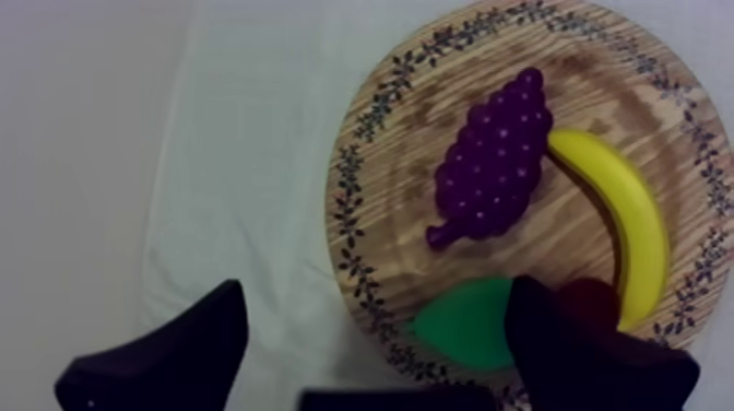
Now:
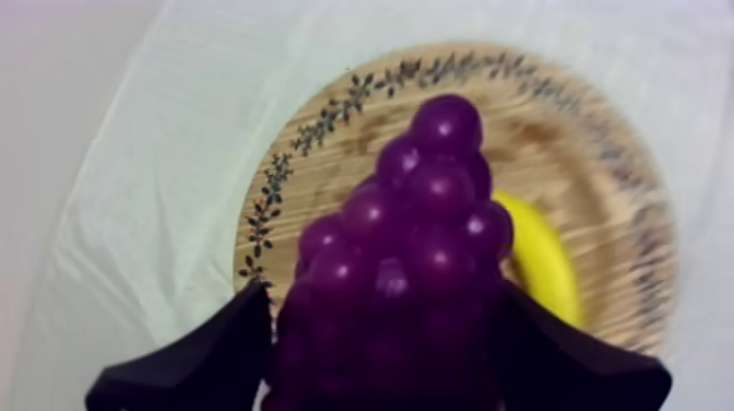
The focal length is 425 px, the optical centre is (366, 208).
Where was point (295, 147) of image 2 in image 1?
[359, 136]
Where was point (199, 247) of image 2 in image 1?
[291, 255]
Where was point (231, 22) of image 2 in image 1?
[257, 40]
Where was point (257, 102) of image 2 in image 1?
[308, 106]
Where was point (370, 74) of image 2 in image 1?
[409, 52]
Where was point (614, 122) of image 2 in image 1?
[639, 39]
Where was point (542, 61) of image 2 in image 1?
[559, 1]
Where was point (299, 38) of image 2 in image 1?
[329, 37]
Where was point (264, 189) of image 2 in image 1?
[341, 183]
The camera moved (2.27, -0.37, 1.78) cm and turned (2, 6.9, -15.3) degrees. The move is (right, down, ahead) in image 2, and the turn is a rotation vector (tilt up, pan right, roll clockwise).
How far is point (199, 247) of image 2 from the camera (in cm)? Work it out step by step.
Match in image 1: (291, 255)
Lens distortion: too large to triangulate
Depth by eye ~ 34.5 cm
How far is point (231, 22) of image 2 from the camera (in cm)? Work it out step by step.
Match in image 1: (257, 40)
Lens distortion: too large to triangulate
Depth by eye ~ 37.8 cm
